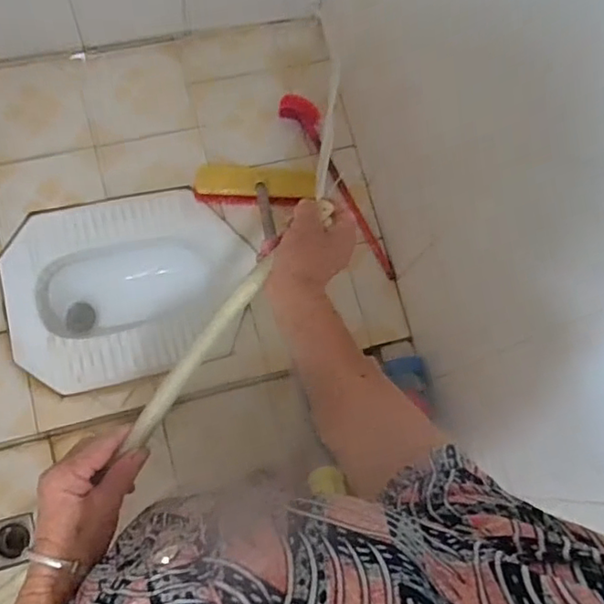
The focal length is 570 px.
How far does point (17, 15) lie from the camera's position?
1.42 metres

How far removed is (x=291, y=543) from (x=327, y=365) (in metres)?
0.22

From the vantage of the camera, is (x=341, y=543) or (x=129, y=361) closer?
(x=341, y=543)

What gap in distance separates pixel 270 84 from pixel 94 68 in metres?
0.46

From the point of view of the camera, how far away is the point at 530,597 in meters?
0.20

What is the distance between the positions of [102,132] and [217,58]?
36.0cm

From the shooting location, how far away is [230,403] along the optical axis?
4.261 feet

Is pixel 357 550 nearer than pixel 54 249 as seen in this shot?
Yes

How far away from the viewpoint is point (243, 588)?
0.23 meters

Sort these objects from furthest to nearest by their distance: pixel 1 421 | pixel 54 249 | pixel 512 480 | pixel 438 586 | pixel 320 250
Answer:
pixel 54 249
pixel 1 421
pixel 512 480
pixel 320 250
pixel 438 586

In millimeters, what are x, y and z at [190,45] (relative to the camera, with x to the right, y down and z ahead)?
(-295, -674, 1535)

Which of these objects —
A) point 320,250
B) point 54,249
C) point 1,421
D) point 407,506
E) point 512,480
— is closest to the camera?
point 407,506

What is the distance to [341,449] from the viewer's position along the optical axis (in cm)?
42.0

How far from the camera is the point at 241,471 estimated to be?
51.29 inches

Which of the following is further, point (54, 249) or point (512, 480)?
point (54, 249)

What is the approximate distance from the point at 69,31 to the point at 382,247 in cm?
95.9

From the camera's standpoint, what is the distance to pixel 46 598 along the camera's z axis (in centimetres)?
38.7

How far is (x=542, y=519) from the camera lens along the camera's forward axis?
0.29 m

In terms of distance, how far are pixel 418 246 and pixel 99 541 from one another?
996mm

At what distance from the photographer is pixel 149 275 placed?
1.45 m

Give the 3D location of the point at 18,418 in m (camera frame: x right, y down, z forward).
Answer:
(-0.609, 0.251, 1.187)

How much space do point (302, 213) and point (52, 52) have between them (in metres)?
1.28

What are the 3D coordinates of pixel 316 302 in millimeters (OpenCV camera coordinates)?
(13, 1, 497)
